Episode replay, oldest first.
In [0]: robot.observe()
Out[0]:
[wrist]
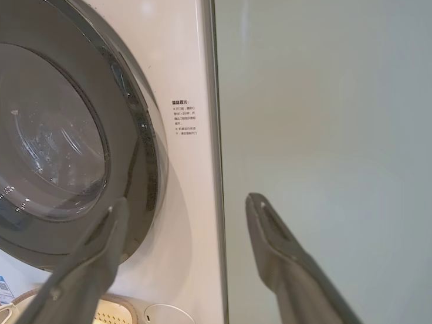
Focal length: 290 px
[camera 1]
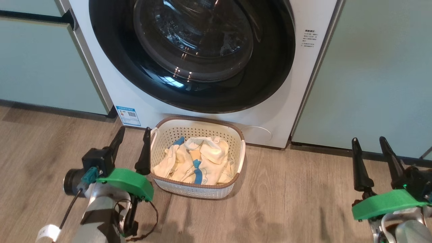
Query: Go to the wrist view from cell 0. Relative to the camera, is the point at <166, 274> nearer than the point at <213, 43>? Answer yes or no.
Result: no
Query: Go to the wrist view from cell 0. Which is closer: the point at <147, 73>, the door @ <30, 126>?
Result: the point at <147, 73>
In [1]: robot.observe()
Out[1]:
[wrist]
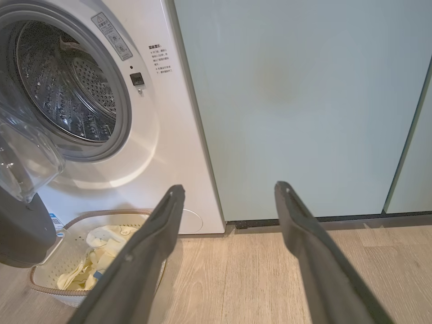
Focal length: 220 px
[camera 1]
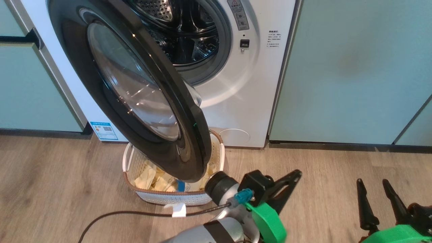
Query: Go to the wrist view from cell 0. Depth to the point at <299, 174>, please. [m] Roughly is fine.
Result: 0.38 metres
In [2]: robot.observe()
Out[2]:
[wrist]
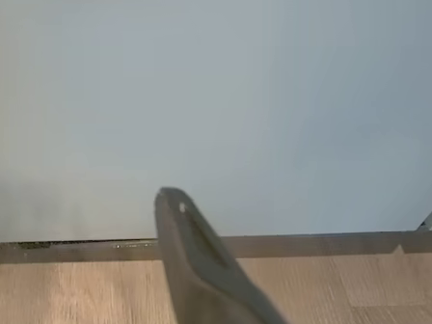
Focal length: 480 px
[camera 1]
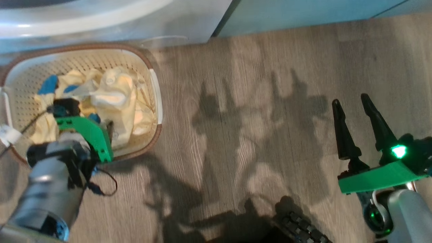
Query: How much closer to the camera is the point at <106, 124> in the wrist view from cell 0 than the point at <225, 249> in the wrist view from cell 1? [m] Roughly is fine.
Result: 0.26 metres
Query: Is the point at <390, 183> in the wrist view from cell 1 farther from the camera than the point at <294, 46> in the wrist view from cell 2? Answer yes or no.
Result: yes
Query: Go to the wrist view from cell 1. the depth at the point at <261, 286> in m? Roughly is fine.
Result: 0.52 metres
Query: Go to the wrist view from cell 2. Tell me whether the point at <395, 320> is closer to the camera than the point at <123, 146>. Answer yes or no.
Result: no
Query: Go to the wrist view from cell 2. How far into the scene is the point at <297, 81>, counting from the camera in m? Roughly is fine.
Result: 0.33 metres
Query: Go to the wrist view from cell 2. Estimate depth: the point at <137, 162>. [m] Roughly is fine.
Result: 0.36 metres
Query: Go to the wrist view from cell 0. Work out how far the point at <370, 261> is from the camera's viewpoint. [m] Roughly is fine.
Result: 0.42 metres
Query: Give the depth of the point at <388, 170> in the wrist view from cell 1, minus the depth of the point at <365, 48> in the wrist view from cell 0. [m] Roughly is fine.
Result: 0.15 metres
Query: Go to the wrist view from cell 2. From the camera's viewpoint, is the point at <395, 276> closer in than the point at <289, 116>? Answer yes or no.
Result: no
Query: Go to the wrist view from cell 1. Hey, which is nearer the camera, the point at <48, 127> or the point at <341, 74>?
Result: the point at <341, 74>
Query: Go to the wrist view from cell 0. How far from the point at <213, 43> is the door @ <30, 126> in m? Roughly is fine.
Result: 0.34 metres
